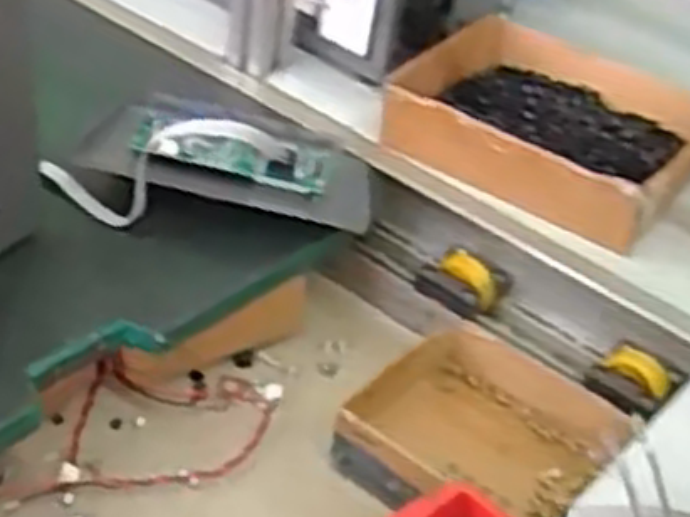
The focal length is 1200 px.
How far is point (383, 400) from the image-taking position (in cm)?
79.9

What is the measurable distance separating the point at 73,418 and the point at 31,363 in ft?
0.323

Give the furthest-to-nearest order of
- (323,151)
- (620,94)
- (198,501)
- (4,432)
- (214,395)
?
1. (620,94)
2. (323,151)
3. (214,395)
4. (198,501)
5. (4,432)

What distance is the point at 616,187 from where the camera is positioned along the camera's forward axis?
87.3 centimetres

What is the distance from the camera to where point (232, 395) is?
83.8cm

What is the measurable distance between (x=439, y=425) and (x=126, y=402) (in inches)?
8.48

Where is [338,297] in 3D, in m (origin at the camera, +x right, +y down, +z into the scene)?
(-0.005, 0.031, 0.940)

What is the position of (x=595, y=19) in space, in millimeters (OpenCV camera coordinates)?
(260, -249, 1259)

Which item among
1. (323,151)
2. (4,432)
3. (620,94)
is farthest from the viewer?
(620,94)

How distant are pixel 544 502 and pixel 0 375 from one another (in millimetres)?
348

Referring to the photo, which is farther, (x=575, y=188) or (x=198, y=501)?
(x=575, y=188)

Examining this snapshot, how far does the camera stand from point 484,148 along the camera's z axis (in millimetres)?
929

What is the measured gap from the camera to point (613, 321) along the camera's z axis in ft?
2.820

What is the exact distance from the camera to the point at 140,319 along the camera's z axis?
0.757 m

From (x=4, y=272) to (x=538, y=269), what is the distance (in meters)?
0.382

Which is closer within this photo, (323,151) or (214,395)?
(214,395)

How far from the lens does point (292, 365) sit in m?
0.863

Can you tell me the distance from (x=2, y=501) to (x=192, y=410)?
143 millimetres

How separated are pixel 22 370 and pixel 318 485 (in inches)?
8.34

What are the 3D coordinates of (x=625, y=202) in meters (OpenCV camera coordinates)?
(0.204, -0.041, 0.876)

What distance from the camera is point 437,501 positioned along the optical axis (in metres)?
0.705

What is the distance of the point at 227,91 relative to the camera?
101.1 centimetres

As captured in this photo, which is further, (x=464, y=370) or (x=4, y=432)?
(x=464, y=370)
